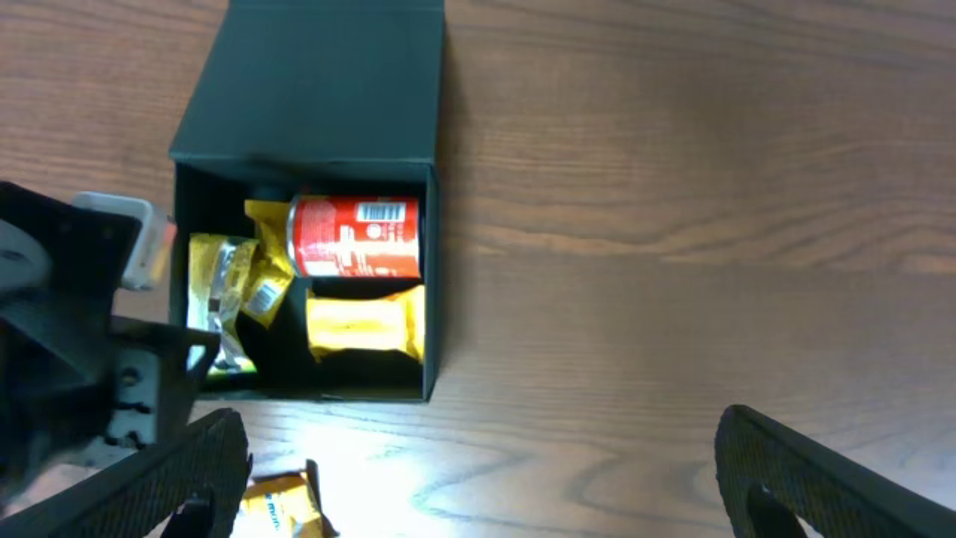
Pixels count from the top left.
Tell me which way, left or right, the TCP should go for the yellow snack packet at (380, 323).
My answer: left.
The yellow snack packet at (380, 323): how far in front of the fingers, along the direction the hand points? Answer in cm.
27.3 cm ahead.
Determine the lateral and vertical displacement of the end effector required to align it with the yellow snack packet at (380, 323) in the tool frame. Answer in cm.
You'd move 7.9 cm left and 13.8 cm down.
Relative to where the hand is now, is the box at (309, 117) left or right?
For the box at (309, 117), it's left.
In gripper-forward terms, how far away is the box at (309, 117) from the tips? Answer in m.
The box at (309, 117) is 0.322 m ahead.
